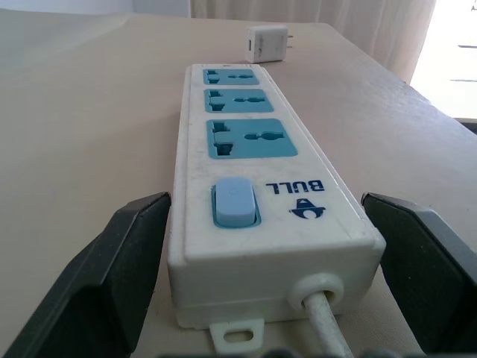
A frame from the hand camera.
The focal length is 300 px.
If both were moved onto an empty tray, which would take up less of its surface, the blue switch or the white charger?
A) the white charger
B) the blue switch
B
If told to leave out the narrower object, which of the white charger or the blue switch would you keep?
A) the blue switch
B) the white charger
B
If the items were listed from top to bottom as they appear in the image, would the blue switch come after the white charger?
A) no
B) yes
B
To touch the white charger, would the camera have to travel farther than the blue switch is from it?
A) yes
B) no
A
